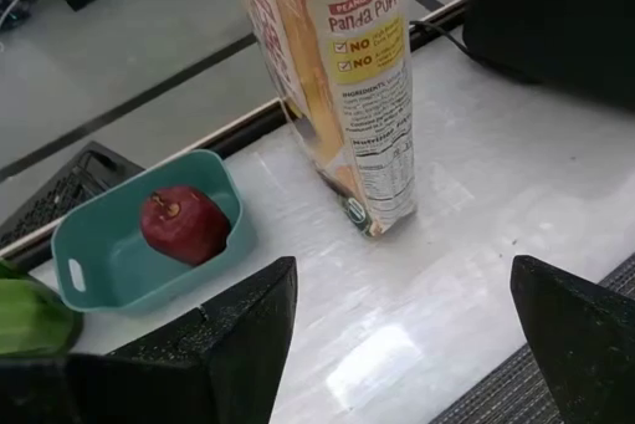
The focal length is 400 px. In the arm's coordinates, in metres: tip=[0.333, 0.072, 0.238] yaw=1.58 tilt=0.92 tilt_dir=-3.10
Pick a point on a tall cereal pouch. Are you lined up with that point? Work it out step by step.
Tall cereal pouch: at (328, 20)
Going straight down, the gripper lands at: (397, 397)
Offset right in the image ≈ -0.026 m
Offset up in the image ≈ 0.111 m
Image right, in the arm's axes = (cos(yaw), sin(yaw)) = (cos(1.58), sin(1.58)) = (-0.009, 1.000)
Image up, in the arm's axes = (-sin(yaw), cos(yaw)) = (-1.000, -0.009)
Move = offset right · image right + offset up · image up = -0.026 · (-0.009, 1.000) + 0.111 · (-1.000, -0.009) = (-0.111, -0.027) m
Goal = tip + move = (0.333, 0.072) + (-0.111, -0.027) = (0.222, 0.045) m
Length of the move = √((-0.111)² + (-0.027)²) = 0.114 m
Lined up (within 0.02 m)? 0.114 ≥ 0.02, so no
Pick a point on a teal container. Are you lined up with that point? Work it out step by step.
Teal container: at (118, 276)
Going straight down, the gripper lands at: (397, 397)
Offset right in the image ≈ -0.259 m
Offset up in the image ≈ 0.104 m
Image right, in the arm's axes = (cos(yaw), sin(yaw)) = (cos(1.58), sin(1.58)) = (-0.009, 1.000)
Image up, in the arm's axes = (-sin(yaw), cos(yaw)) = (-1.000, -0.009)
Move = offset right · image right + offset up · image up = -0.259 · (-0.009, 1.000) + 0.104 · (-1.000, -0.009) = (-0.102, -0.260) m
Goal = tip + move = (0.333, 0.072) + (-0.102, -0.260) = (0.231, -0.188) m
Length of the move = √((-0.102)² + (-0.260)²) = 0.279 m
Lined up (within 0.02 m)? 0.279 ≥ 0.02, so no
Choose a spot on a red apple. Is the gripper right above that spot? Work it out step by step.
Red apple: at (184, 224)
Going straight down, the gripper lands at: (397, 397)
Offset right in the image ≈ -0.162 m
Offset up in the image ≈ 0.113 m
Image right, in the arm's axes = (cos(yaw), sin(yaw)) = (cos(1.58), sin(1.58)) = (-0.009, 1.000)
Image up, in the arm's axes = (-sin(yaw), cos(yaw)) = (-1.000, -0.009)
Move = offset right · image right + offset up · image up = -0.162 · (-0.009, 1.000) + 0.113 · (-1.000, -0.009) = (-0.112, -0.163) m
Goal = tip + move = (0.333, 0.072) + (-0.112, -0.163) = (0.221, -0.091) m
Length of the move = √((-0.112)² + (-0.163)²) = 0.198 m
Lined up (within 0.02 m)? 0.198 ≥ 0.02, so no
